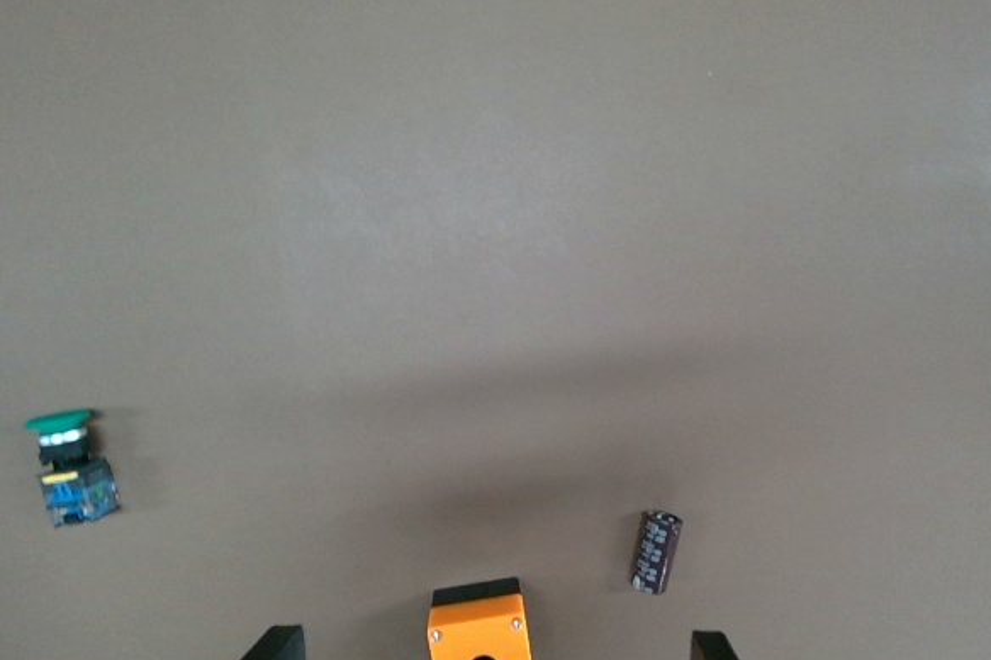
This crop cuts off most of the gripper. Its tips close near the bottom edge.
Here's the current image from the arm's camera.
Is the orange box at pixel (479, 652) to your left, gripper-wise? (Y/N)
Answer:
Y
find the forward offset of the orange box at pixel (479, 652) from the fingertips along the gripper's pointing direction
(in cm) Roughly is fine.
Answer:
30 centimeters
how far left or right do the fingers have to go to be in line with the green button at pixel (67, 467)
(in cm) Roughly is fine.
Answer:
left by 32 centimeters
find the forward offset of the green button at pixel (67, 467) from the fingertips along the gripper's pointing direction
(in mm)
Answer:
294 millimeters
